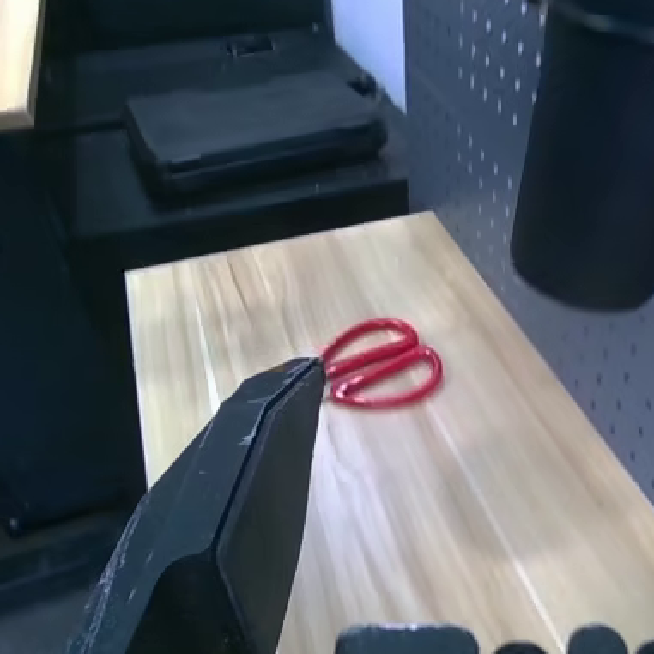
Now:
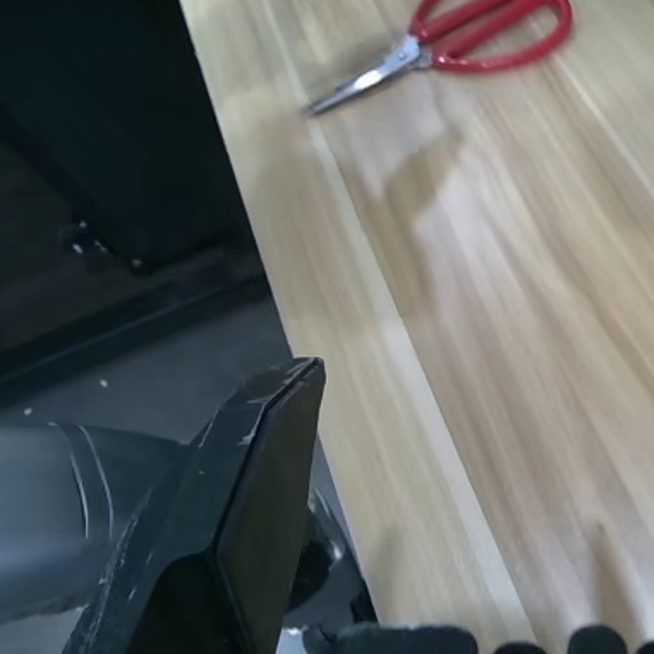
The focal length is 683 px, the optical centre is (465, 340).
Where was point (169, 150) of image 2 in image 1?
[80, 419]
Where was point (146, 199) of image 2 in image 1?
[44, 462]
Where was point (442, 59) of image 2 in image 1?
[338, 393]
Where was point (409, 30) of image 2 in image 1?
hidden
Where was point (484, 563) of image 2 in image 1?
out of view
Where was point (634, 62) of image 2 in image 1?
[486, 412]
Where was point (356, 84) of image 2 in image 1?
hidden
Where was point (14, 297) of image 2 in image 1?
out of view
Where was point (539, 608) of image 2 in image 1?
out of view
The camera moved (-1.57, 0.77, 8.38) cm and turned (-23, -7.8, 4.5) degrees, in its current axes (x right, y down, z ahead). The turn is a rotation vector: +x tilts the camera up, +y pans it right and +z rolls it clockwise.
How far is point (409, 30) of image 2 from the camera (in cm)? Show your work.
Same point in image 1: hidden, so can't triangulate
Depth by eye: about 39.3 cm
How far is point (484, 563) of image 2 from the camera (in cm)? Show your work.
Same point in image 1: out of view, so can't triangulate
Depth by eye: about 26.2 cm
